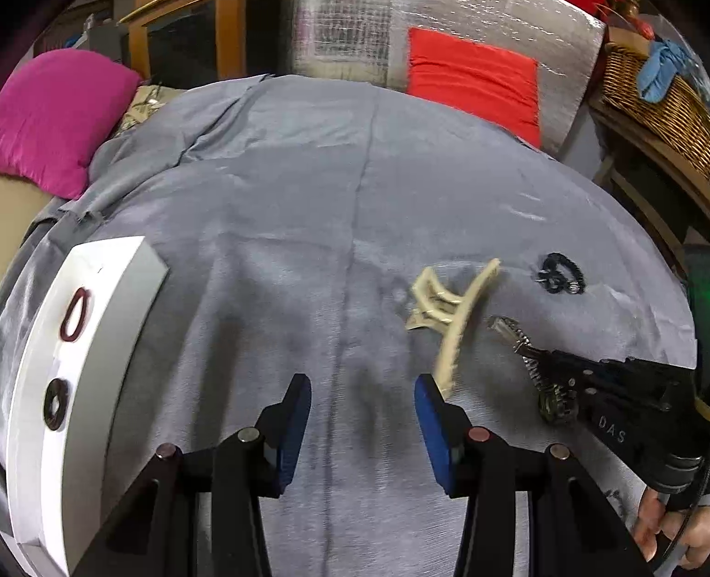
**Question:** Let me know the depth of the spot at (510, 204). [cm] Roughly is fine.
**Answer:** Roughly 33 centimetres.

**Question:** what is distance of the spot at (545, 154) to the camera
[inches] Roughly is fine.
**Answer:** About 22 inches.

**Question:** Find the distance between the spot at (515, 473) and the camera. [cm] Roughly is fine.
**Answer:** About 5 centimetres from the camera.

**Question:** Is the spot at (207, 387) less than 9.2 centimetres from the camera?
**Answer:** No.

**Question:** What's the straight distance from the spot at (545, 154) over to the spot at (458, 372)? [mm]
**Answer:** Somewhere around 696 millimetres.

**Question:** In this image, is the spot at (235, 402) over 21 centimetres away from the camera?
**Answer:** No.

